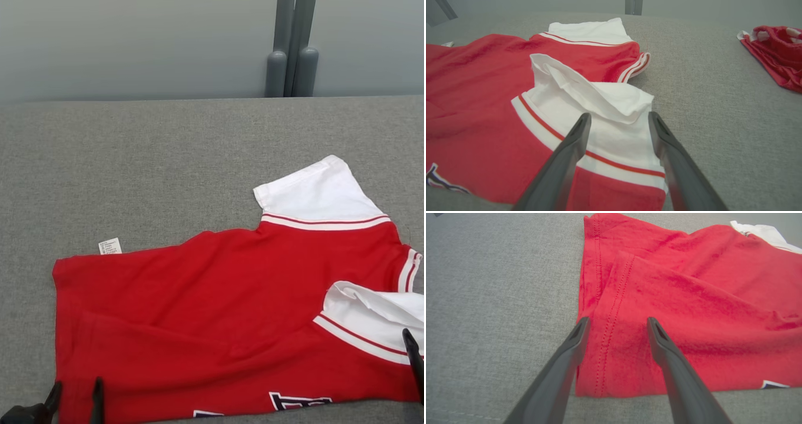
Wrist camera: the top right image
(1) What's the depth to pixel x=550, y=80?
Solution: about 0.142 m
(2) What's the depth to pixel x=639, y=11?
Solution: about 0.628 m
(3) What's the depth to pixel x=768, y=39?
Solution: about 0.208 m
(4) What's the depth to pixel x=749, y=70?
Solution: about 0.193 m
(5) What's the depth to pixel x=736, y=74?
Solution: about 0.188 m
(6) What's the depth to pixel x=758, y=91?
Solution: about 0.169 m
